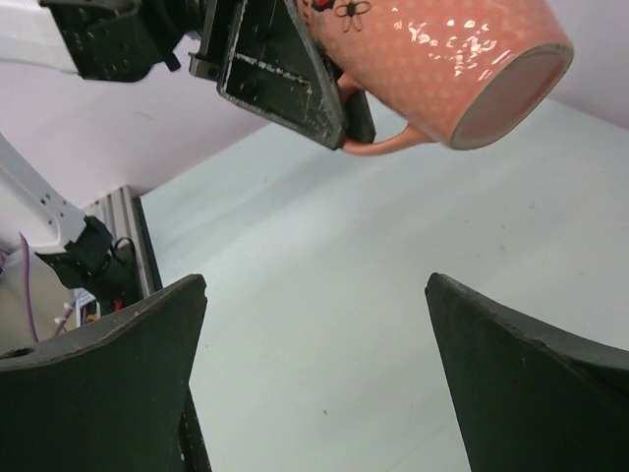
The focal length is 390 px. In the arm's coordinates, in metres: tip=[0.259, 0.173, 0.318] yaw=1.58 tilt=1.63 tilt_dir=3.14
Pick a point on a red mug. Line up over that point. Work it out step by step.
Red mug: pixel (464, 68)
Going straight down, the gripper lands at: (400, 465)
Offset right in the image ~ 0.061 m
Offset up in the image ~ 0.022 m
Image right, in the arm's axes = (cos(yaw), sin(yaw)) = (cos(1.58), sin(1.58)) = (-0.009, 1.000)
Image up, in the arm's axes = (-sin(yaw), cos(yaw)) = (-1.000, -0.009)
Move = offset right * image right + offset up * image up = 0.061 * (-0.009, 1.000) + 0.022 * (-1.000, -0.009) = (-0.023, 0.061) m
Goal = tip + move = (0.259, 0.173) + (-0.023, 0.061) = (0.236, 0.234) m
Distance to move = sqrt((-0.023)**2 + 0.061**2) = 0.065 m
Already lined up (within 0.02 m)? 0.065 >= 0.02, so no
